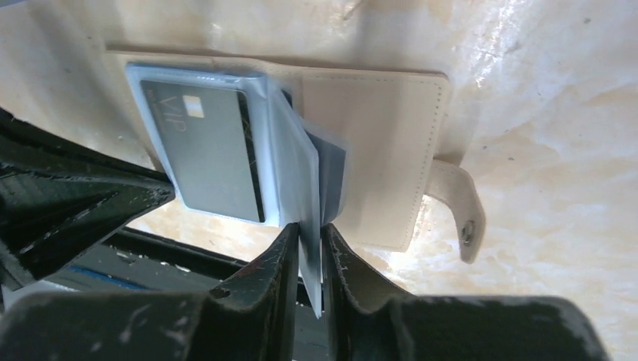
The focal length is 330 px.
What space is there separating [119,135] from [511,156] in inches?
8.35

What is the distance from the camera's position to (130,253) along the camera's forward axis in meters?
0.291

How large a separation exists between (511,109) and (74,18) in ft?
0.649

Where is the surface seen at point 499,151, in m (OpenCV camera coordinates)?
(0.078, -0.014, 0.141)

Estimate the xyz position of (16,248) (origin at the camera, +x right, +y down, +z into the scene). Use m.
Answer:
(-0.134, 0.029, 0.143)

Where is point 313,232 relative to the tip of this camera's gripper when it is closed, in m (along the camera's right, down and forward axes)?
(0.001, 0.001, -0.011)

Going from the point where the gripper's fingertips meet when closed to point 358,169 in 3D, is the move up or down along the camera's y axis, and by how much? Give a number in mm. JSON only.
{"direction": "up", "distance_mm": 27}

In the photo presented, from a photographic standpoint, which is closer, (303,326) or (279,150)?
(279,150)

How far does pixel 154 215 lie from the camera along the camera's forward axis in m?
0.242

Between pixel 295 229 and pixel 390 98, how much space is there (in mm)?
68

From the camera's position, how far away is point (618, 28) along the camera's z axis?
0.104m

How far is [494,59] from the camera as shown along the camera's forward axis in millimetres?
118

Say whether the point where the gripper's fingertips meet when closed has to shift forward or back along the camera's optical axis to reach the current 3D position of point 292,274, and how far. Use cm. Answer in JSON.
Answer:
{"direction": "back", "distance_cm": 4.8}

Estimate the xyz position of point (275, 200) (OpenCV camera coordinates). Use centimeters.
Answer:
(-2.4, 1.0, 18.2)

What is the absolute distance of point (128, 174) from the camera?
17.3 cm

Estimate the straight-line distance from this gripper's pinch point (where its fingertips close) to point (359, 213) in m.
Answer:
0.046

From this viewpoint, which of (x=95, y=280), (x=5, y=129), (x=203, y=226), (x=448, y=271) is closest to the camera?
(x=5, y=129)

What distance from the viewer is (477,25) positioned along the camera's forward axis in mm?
113

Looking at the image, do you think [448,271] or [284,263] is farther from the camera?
[448,271]

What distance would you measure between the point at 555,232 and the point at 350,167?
108mm

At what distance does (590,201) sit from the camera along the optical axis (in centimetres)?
14.6

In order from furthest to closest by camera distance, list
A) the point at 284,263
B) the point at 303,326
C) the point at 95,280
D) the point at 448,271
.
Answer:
the point at 95,280
the point at 303,326
the point at 448,271
the point at 284,263

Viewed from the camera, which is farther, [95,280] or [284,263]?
[95,280]

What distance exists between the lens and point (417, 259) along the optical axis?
7.91 inches

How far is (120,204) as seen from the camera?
6.94 inches

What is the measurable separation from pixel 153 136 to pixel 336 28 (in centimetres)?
11.0

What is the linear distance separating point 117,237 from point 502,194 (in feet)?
0.985
